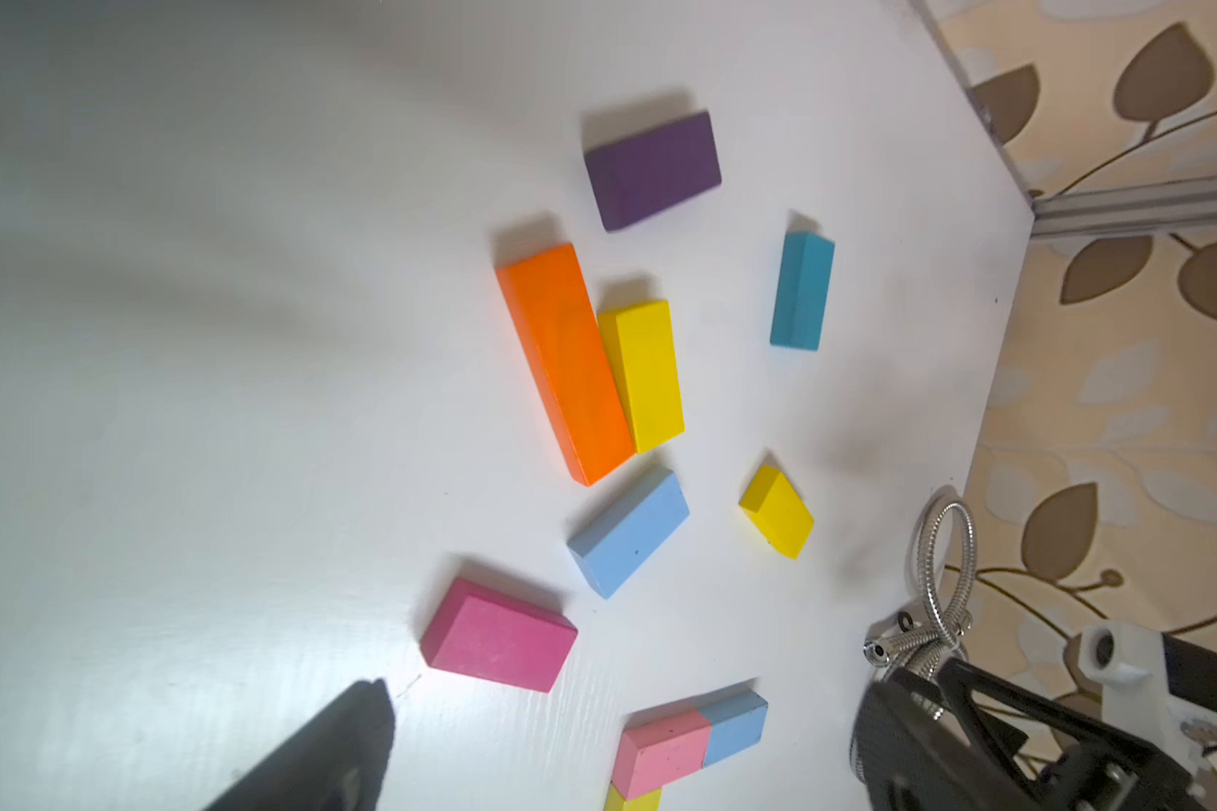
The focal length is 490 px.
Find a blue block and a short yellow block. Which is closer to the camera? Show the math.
Blue block: pixel (644, 516), depth ≈ 23.1 cm
Short yellow block: pixel (634, 330), depth ≈ 20.7 cm
Comparison: 20.7 < 23.1
Answer: short yellow block
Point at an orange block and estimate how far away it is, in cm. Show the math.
Location: (543, 284)
Edge pixels: (533, 257), (610, 471)
Span in pixels = sqrt((610 - 533)^2 + (471 - 257)^2) = 227 px
True span ≈ 8.7 cm
Depth = focal length * true span / span in pixels = 490 * 8.7 / 227 = 18.8 cm
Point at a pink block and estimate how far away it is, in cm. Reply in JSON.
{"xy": [494, 637], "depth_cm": 19.5}
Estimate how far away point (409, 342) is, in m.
0.17
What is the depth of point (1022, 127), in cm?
44.5
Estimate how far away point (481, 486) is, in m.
0.19
